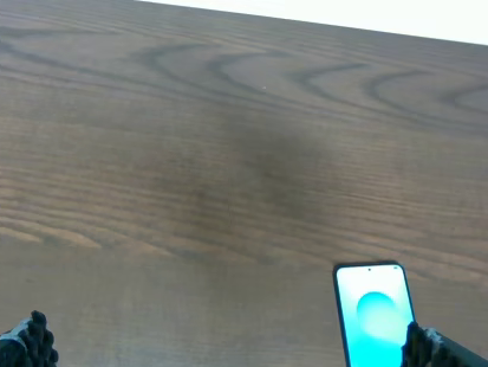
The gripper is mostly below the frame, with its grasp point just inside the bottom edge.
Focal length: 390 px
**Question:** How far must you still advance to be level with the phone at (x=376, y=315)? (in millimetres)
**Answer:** Approximately 229 millimetres.

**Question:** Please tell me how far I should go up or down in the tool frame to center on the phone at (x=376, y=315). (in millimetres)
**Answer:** Down 188 millimetres.

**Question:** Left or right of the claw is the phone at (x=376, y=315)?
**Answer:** Right!

